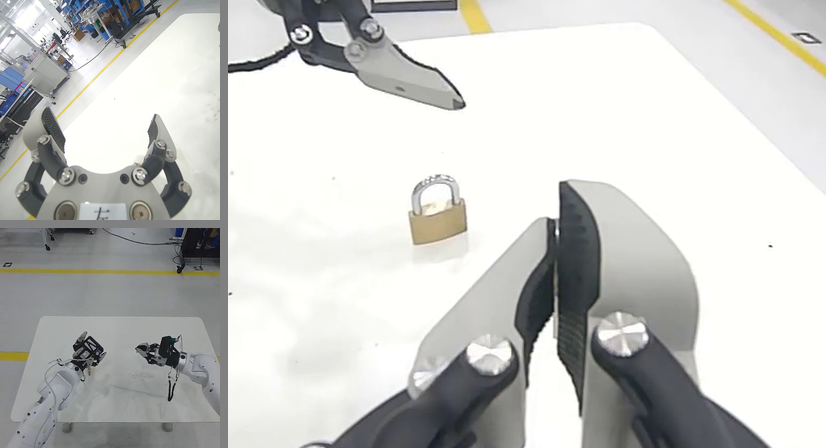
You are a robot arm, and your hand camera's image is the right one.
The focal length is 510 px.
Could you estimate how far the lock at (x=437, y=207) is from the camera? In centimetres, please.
39.3 cm.
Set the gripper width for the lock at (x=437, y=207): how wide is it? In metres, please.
0.044 m.
